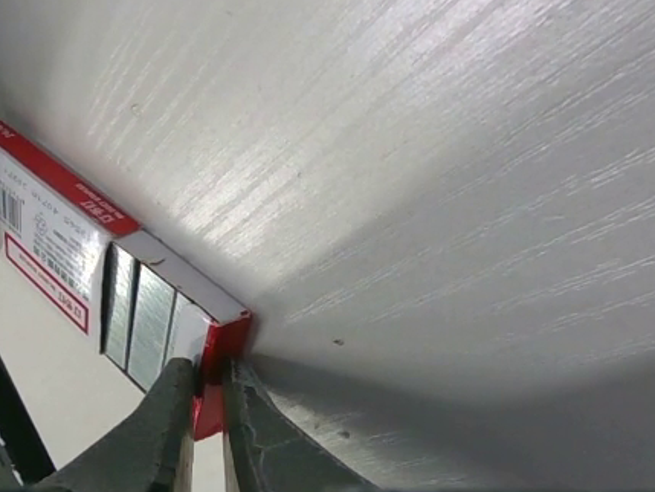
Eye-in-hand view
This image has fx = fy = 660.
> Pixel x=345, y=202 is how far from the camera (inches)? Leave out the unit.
4.7
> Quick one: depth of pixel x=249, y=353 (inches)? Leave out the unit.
5.8
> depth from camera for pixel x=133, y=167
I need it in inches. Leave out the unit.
6.1
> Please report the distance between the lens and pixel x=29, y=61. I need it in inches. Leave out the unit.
6.7
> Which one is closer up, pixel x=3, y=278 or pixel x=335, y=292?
pixel x=335, y=292
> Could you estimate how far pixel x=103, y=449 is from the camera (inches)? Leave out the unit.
3.4
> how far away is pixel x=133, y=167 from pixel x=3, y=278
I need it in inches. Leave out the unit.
4.0
